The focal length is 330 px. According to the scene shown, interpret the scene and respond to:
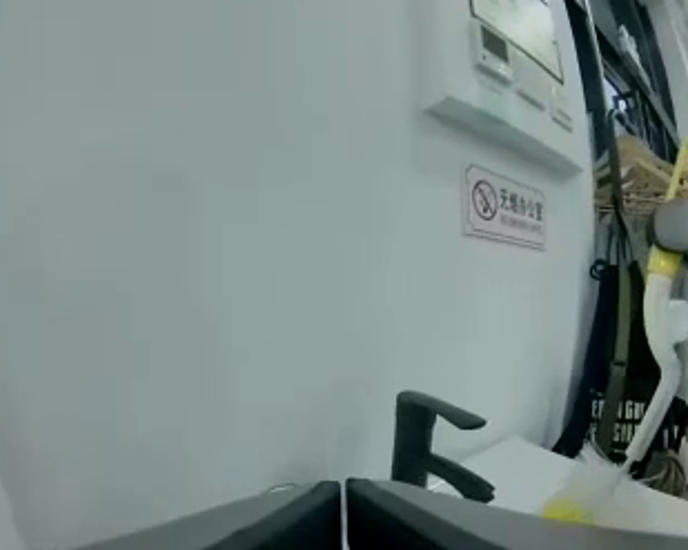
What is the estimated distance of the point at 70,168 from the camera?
243 mm

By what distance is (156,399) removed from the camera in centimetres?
27.8

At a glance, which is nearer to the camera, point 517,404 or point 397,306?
point 397,306

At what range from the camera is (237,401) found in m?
0.320

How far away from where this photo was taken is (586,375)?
62.1cm

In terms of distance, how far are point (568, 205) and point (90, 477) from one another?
0.917 meters

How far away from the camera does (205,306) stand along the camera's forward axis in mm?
307

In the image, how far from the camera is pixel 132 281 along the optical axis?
0.272 metres

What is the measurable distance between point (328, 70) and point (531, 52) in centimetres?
44.3

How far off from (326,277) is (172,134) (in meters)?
0.217

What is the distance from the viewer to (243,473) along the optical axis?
1.045ft

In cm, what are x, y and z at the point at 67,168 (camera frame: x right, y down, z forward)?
(-24.1, -10.0, 24.2)

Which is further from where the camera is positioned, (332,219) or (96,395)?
(332,219)

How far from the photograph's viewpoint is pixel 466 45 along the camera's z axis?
1.475 ft

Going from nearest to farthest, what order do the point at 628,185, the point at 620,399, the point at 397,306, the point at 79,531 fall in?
the point at 79,531 → the point at 397,306 → the point at 620,399 → the point at 628,185

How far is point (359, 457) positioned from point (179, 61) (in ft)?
1.648

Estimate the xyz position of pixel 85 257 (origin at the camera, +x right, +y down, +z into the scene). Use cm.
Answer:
(-22.5, -2.0, 25.1)
